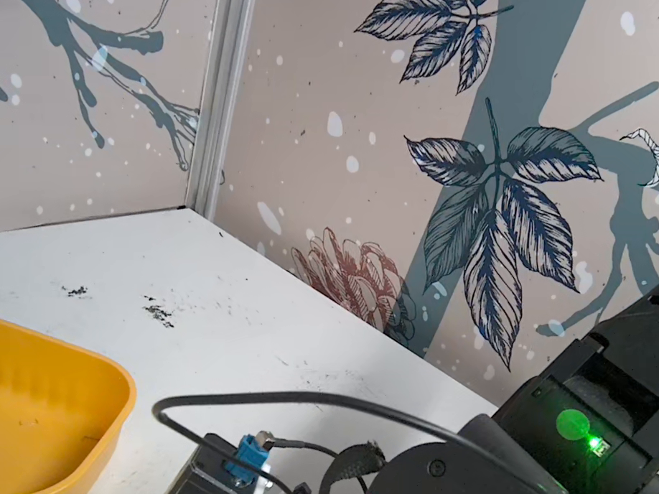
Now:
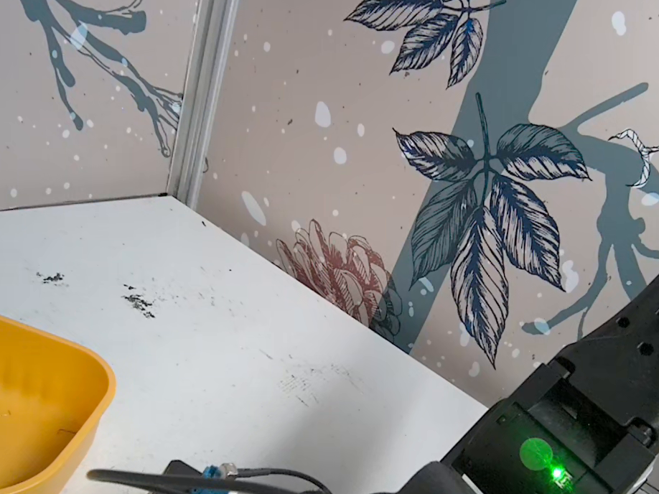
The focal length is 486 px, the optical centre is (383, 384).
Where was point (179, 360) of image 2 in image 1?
[198, 368]
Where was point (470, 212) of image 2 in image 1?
[482, 215]
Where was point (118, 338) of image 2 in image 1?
[138, 348]
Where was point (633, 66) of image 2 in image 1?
[643, 65]
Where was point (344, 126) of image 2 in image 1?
[356, 135]
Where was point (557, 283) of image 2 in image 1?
[571, 285]
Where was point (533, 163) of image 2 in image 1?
[544, 165]
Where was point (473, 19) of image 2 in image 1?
[481, 25]
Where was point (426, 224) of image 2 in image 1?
[438, 229]
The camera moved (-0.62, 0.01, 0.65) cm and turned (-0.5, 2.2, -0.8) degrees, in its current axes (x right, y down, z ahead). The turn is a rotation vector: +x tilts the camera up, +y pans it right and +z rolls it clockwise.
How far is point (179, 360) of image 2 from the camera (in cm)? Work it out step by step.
Match in image 1: (198, 368)
Lens distortion: small
Corrected for the turn = (198, 368) rotated by (0.5, -2.2, 0.8) degrees = (177, 361)
Parallax in x = 177 − 179 = -2 px, too small to triangulate
Depth by eye ≈ 54.7 cm
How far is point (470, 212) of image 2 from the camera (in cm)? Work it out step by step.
Match in image 1: (482, 215)
Lens distortion: small, but non-square pixels can throw off triangulation
Depth by eye ≈ 72.8 cm
